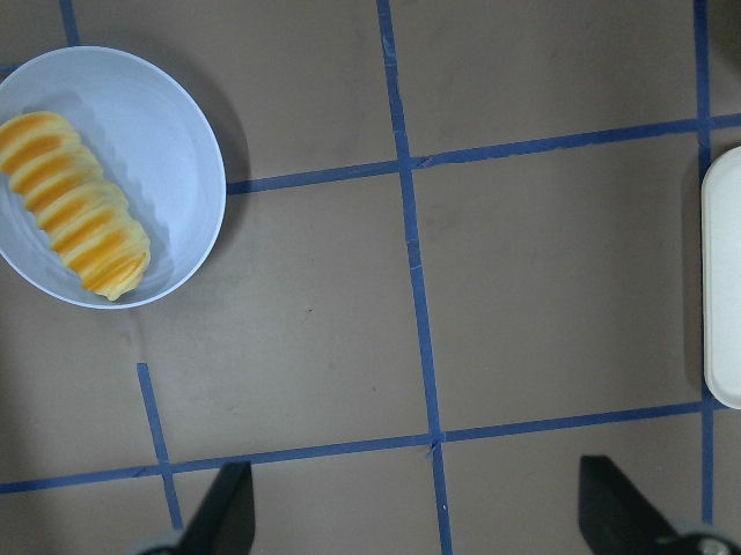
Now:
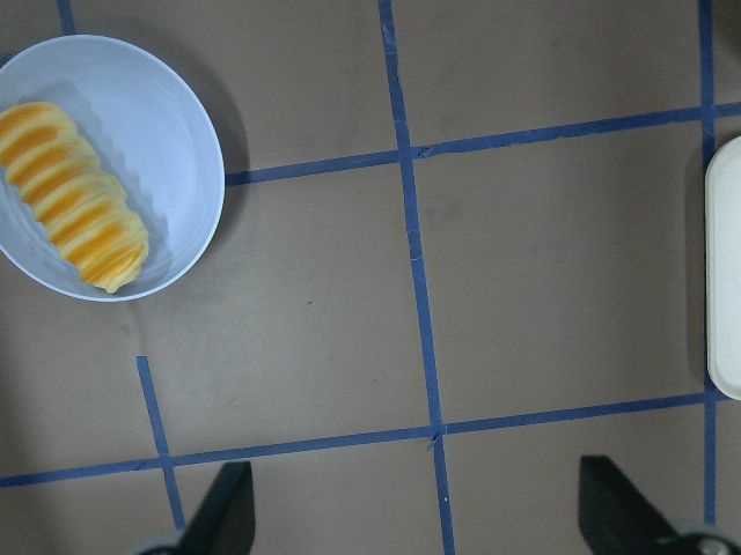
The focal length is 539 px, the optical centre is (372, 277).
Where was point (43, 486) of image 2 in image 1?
[42, 493]
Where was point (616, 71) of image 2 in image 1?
[613, 83]
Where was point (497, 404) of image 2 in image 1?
[495, 412]
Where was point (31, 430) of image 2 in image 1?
[32, 437]
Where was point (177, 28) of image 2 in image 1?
[180, 39]
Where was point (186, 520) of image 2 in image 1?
[185, 523]
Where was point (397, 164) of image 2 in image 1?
[397, 174]
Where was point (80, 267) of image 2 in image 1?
[82, 275]
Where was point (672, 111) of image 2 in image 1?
[668, 123]
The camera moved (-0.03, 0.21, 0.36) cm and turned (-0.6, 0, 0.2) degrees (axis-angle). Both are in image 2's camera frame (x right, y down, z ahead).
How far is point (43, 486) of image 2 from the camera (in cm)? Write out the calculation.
Match in image 1: (42, 493)
Lens distortion: small
Without the rotation = (42, 493) rotated by (0.6, 0, -0.2) degrees = (44, 488)
Shift in y = 488 - 486 = 2 px, too small to triangulate
Depth ≈ 49.4 cm
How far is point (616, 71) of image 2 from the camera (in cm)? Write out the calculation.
Match in image 1: (613, 83)
Lens distortion: small
Without the rotation = (613, 83) rotated by (0.6, 0, -0.2) degrees = (613, 76)
Shift in y = 76 - 71 = 5 px, too small to triangulate
Depth ≈ 41.3 cm
